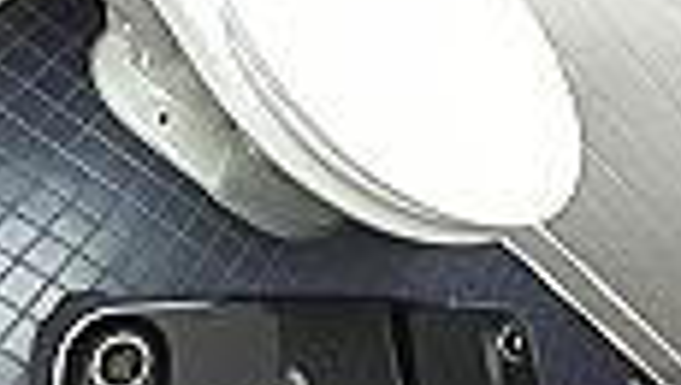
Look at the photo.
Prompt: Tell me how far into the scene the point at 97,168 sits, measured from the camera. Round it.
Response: The point at 97,168 is at a depth of 82 cm.

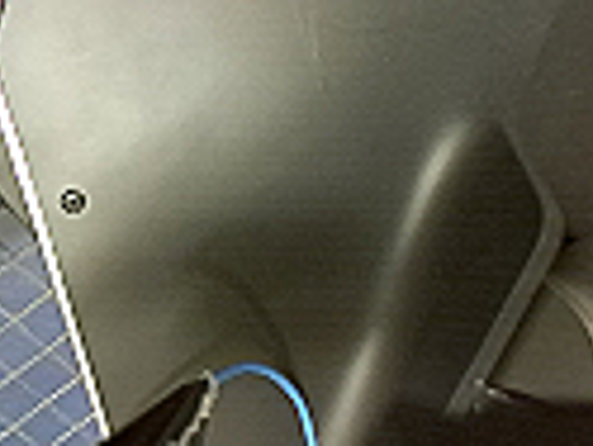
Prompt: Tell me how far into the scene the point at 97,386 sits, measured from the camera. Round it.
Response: The point at 97,386 is at a depth of 17 cm.

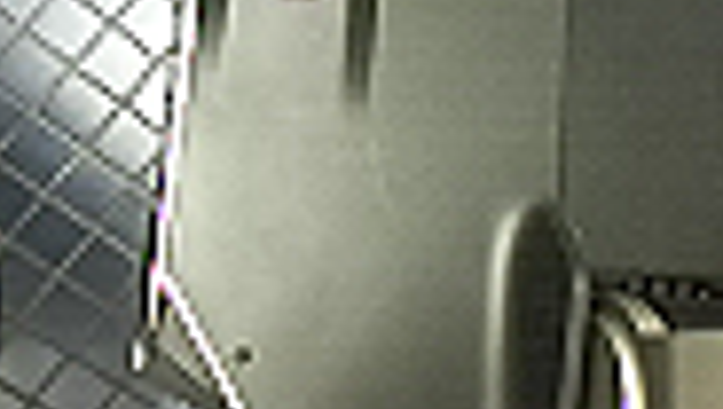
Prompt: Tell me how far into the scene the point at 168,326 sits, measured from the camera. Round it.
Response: The point at 168,326 is at a depth of 39 cm.

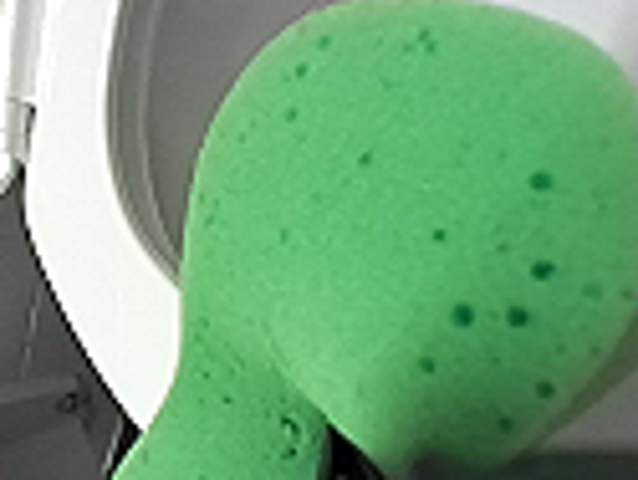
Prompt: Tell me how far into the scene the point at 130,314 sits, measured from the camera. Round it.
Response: The point at 130,314 is at a depth of 24 cm.

